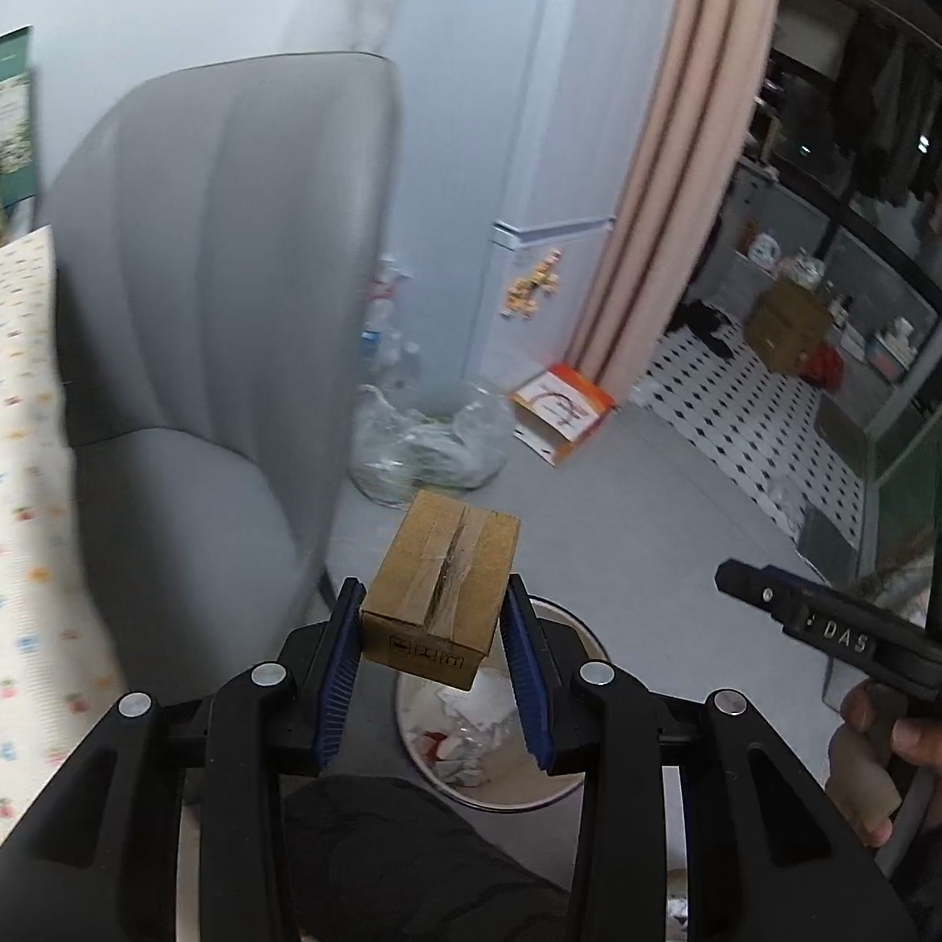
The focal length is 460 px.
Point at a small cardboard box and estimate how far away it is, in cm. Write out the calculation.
Location: (436, 594)
Opposite edges: (379, 570), (500, 606)
Size in the image = sqrt((500 - 379)^2 + (606 - 570)^2) = 126 px
True size: about 3.1 cm
Distance = focal length * true size / size in the image = 460 * 3.1 / 126 = 11.3 cm
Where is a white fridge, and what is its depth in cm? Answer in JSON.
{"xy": [526, 101], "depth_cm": 55.9}
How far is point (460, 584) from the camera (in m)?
0.111
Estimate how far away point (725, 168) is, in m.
0.699
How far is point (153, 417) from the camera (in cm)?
52.8
